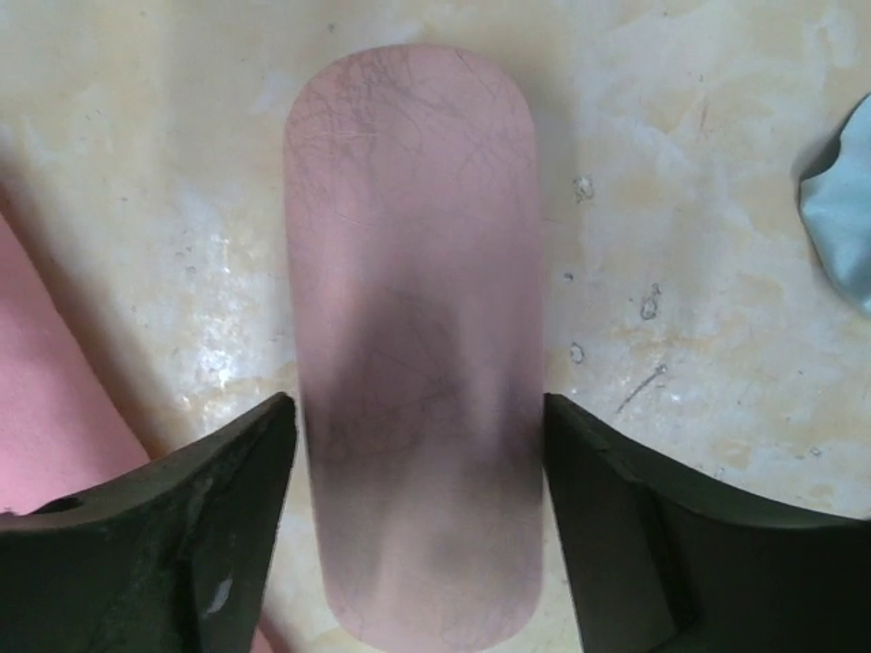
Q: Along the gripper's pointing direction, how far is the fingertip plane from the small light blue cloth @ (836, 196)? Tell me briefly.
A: The approach-axis offset between the TCP and the small light blue cloth @ (836, 196) is 38 millimetres.
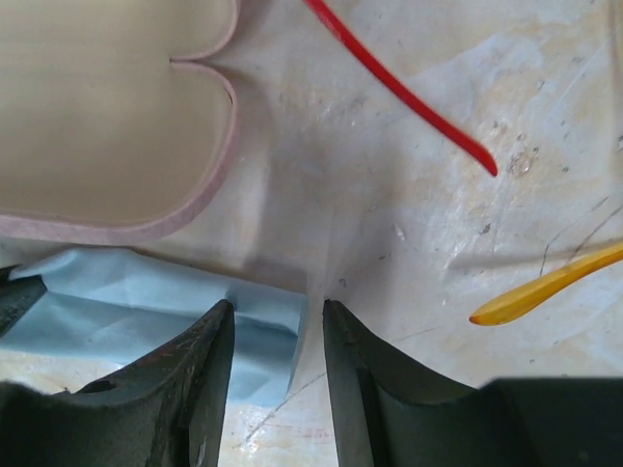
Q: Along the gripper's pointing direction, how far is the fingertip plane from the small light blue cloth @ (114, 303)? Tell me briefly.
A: The approach-axis offset between the TCP and the small light blue cloth @ (114, 303) is 10 millimetres.
